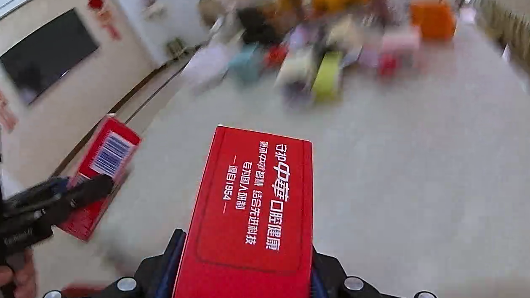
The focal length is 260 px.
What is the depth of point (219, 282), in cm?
8.4
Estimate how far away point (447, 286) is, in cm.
12.0
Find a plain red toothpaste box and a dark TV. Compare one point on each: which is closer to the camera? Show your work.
Plain red toothpaste box: at (249, 230), depth ~ 9.6 cm
Dark TV: at (46, 53), depth ~ 214.1 cm
Comparison: 9.6 < 214.1
Answer: plain red toothpaste box
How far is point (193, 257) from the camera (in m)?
0.088
